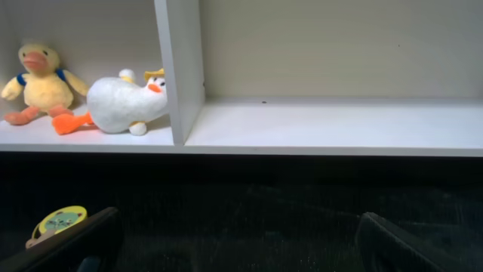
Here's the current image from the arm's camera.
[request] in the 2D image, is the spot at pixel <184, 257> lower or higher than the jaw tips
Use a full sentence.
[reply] In the 2D image, the spot at pixel <184, 257> appears lower than the jaw tips.
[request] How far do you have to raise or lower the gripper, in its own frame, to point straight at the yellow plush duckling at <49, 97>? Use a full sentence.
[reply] The gripper's vertical error to the yellow plush duckling at <49, 97>, expressed in its own frame, is 5.4 cm down.
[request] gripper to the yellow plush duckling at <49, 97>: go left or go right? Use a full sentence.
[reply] To center on the yellow plush duckling at <49, 97>, the arm must translate left.
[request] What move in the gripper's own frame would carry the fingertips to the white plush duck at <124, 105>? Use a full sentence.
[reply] The TCP reaches the white plush duck at <124, 105> after a tool-frame translation of 15.8 cm left, 4.3 cm down and 23.4 cm forward.
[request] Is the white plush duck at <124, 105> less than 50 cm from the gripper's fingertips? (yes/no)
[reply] Yes
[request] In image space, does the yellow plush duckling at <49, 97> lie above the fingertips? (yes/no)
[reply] Yes.
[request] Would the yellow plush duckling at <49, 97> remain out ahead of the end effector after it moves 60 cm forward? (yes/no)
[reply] No
